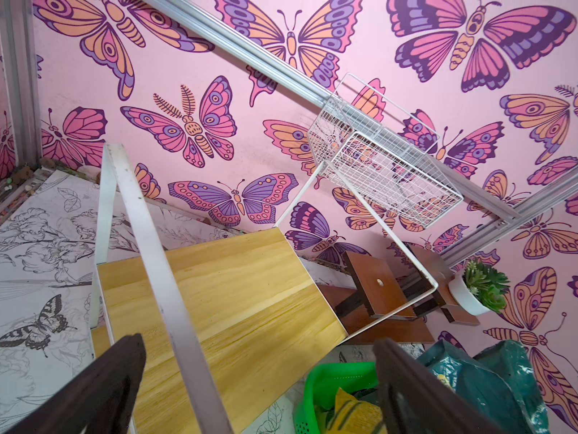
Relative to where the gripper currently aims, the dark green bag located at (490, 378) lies 25 cm to the right and 18 cm down.
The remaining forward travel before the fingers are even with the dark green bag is 9 cm.
